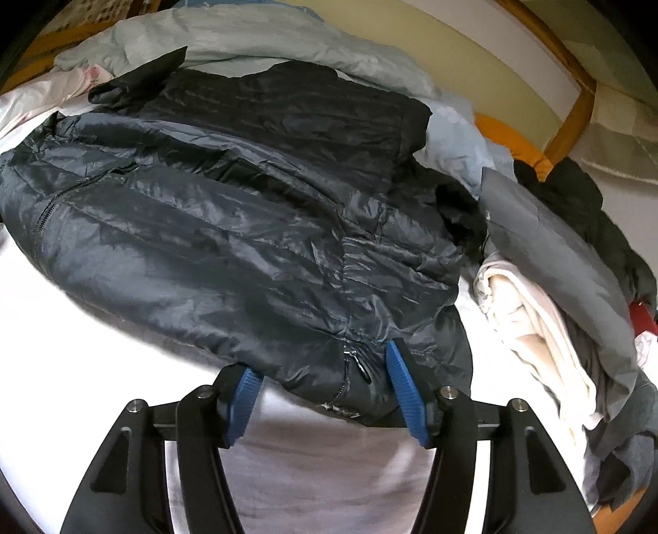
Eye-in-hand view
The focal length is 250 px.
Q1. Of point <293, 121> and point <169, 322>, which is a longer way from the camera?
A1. point <293, 121>

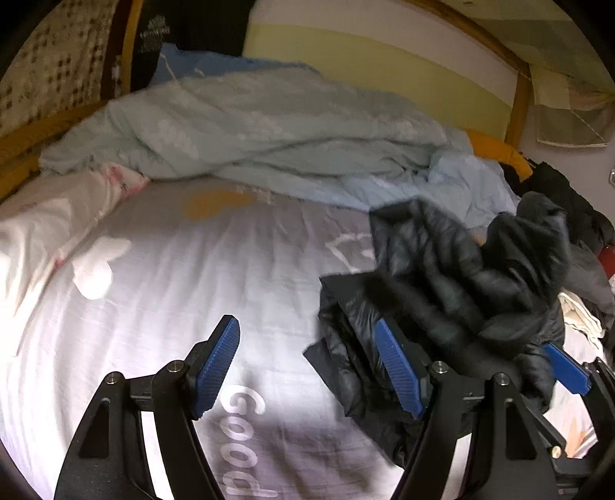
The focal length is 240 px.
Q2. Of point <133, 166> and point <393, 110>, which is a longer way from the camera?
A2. point <393, 110>

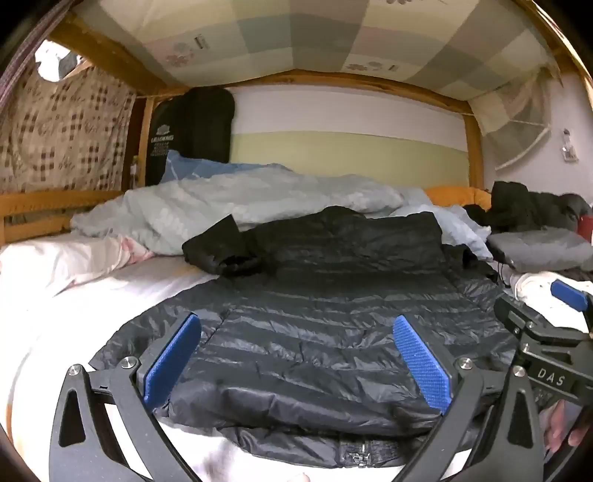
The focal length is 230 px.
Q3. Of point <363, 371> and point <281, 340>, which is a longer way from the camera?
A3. point <281, 340>

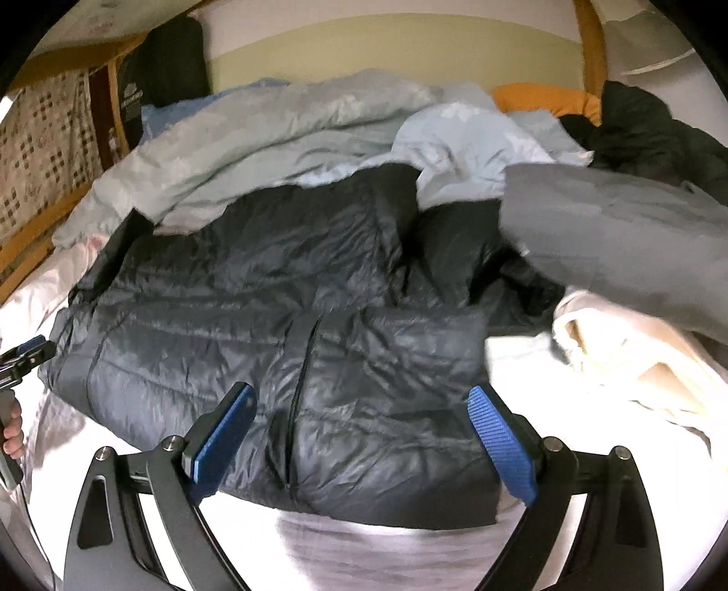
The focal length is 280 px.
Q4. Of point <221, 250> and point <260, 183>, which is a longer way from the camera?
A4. point <260, 183>

